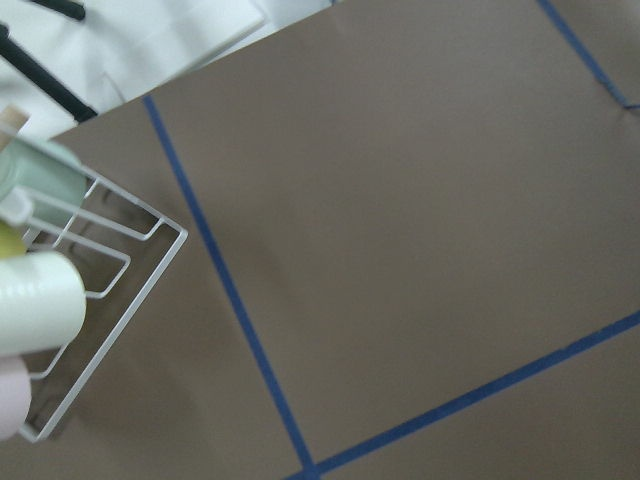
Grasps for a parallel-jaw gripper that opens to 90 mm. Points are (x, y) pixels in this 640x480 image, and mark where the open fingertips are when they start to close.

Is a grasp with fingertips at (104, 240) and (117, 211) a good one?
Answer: Yes

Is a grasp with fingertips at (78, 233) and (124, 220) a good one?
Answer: Yes

